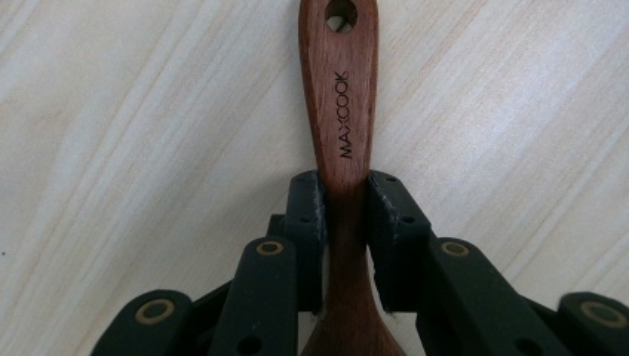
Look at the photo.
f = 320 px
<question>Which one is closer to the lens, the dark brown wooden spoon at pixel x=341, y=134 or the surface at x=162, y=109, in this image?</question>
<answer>dark brown wooden spoon at pixel x=341, y=134</answer>
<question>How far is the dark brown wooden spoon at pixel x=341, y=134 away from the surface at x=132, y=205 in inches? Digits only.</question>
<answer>3.1</answer>
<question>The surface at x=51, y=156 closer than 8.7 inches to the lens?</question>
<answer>yes</answer>
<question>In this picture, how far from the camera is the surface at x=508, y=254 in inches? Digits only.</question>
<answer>4.5</answer>
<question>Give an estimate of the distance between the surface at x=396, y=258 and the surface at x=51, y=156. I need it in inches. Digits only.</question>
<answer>4.7</answer>
